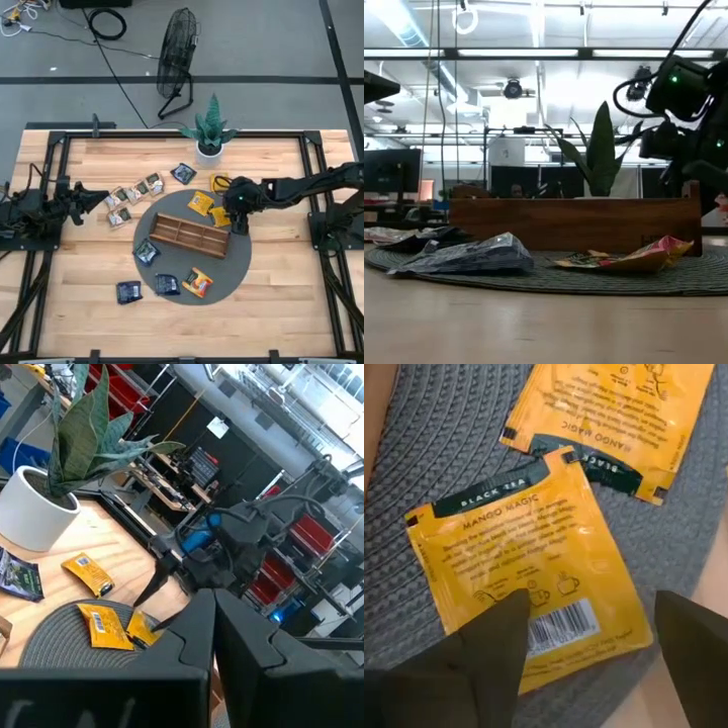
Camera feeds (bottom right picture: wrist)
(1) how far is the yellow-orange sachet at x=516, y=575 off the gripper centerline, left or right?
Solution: 2.7 cm left
